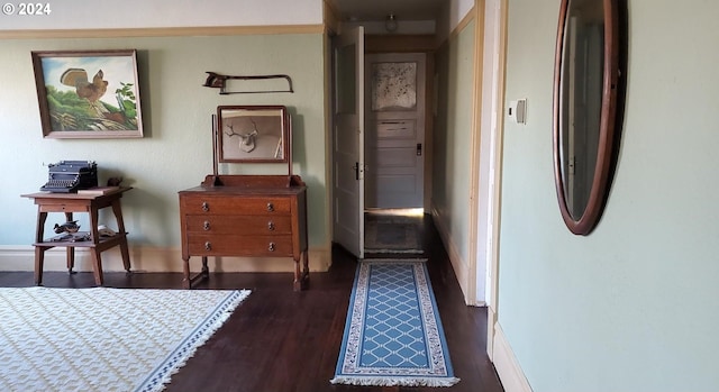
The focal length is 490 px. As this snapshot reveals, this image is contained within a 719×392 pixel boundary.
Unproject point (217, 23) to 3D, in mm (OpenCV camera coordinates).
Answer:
(-1161, -1413, 3998)

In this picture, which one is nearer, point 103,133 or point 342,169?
point 103,133

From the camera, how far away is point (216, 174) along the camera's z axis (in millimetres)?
4098

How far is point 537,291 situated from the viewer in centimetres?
191

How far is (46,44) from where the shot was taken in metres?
4.07

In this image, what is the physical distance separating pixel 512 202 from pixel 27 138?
4.09 m

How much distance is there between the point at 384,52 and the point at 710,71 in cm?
590

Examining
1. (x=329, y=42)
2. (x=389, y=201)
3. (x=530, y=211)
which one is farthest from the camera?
(x=389, y=201)

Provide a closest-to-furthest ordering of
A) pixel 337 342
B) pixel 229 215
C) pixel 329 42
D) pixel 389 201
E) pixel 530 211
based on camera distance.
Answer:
pixel 530 211 < pixel 337 342 < pixel 229 215 < pixel 329 42 < pixel 389 201

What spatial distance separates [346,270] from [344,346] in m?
1.51

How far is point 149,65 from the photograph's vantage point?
4078 millimetres

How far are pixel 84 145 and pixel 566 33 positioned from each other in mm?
4014

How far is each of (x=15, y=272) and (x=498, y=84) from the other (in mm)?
4337

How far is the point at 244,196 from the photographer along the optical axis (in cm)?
370

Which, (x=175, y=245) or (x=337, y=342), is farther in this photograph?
(x=175, y=245)

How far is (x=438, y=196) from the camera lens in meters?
5.93

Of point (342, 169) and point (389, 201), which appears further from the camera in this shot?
point (389, 201)

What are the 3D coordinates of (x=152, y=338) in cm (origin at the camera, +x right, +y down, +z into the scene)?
(-123, 85, 291)

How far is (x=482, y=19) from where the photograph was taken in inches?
124

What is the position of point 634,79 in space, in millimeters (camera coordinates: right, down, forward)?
(644, -274, 1147)

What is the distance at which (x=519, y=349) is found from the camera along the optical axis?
215cm

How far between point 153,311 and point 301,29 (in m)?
2.42

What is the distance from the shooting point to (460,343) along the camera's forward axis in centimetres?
284
